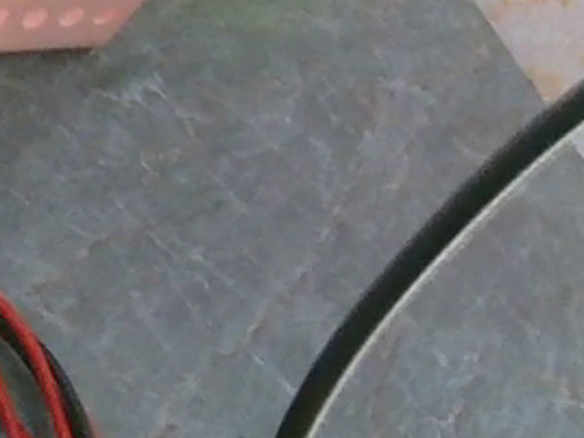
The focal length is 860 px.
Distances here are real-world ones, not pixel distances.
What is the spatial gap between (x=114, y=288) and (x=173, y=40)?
0.126 meters

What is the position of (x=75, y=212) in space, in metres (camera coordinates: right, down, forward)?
(-0.068, -0.002, 0.267)

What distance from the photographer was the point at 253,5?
40.2cm

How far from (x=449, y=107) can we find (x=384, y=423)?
0.229m

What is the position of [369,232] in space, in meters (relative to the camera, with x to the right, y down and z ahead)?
(0.033, 0.006, 0.369)

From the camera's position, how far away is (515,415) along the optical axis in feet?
1.219

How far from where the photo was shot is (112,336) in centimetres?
25.1

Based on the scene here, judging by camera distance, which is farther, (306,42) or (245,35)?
(306,42)

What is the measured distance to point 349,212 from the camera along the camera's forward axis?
0.367m

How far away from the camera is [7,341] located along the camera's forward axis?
0.222 meters

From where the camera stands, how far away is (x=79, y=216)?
0.267 meters

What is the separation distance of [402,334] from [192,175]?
0.108 meters

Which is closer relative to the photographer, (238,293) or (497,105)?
(238,293)

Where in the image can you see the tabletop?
(415, 297)

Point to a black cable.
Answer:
(456, 201)

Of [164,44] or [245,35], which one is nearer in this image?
[164,44]

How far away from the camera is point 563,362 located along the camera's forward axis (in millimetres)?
423

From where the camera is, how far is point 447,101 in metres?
0.488

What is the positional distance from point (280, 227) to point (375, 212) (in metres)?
0.066
